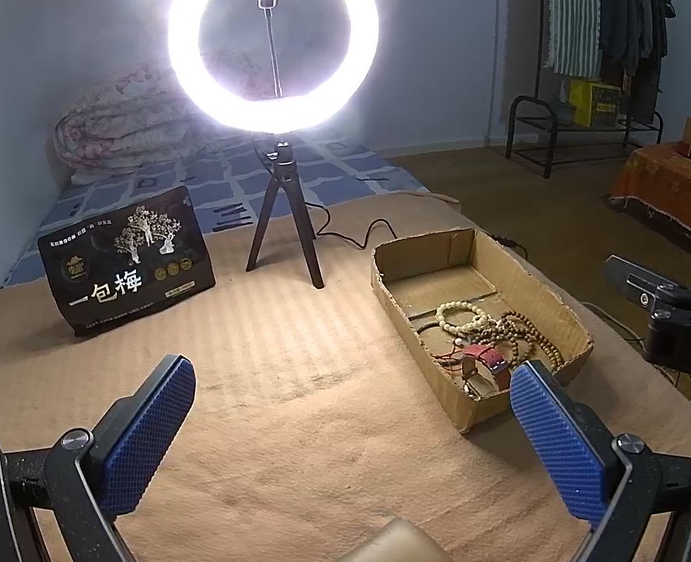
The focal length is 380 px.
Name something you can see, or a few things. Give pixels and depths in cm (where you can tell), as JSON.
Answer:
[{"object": "shallow cardboard box", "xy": [560, 310], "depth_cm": 38.8}, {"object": "small tripod", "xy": [301, 219], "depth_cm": 52.5}, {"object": "red strap", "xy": [484, 356], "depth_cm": 33.7}, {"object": "black printed pouch", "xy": [128, 269], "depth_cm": 46.0}, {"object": "pale bead bracelet", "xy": [463, 316]}]

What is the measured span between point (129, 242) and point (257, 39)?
313 millimetres

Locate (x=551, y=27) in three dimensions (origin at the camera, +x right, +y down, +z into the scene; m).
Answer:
(1.044, -1.249, 1.388)

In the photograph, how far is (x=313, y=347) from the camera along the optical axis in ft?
1.452

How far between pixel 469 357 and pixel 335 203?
509 millimetres

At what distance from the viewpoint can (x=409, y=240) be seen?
0.509 metres

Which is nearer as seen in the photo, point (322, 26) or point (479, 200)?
point (322, 26)

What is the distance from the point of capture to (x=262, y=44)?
0.394m

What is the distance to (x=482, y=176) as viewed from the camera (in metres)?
1.764

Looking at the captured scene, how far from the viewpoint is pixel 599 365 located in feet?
1.265

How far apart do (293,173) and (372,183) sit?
1.288ft

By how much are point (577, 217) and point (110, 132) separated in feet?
5.854

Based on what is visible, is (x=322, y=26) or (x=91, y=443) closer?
(x=91, y=443)

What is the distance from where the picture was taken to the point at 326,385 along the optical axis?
0.397 metres

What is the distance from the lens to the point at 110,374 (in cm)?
39.9

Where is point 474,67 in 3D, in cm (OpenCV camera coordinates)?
(74.4, -120.9, 183.7)

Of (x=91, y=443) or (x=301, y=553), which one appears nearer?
(x=91, y=443)

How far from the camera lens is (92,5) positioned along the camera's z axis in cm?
93.4
